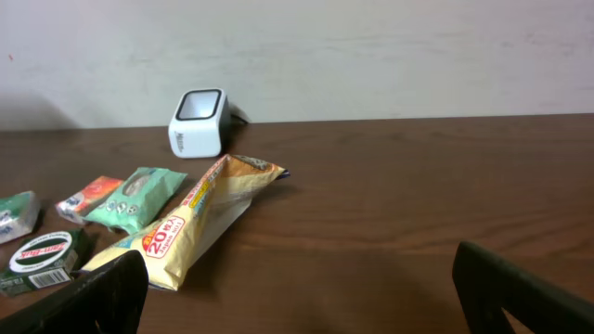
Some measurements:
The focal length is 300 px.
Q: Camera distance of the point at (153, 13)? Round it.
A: 0.55 metres
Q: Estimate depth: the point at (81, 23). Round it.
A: 0.57 metres
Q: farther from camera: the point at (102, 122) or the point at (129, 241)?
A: The point at (102, 122)
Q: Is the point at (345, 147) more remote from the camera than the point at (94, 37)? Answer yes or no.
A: No
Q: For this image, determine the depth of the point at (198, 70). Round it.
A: 0.59 metres
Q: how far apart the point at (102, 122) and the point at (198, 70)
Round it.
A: 0.28 metres
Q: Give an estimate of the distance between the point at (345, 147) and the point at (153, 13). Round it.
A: 0.43 metres
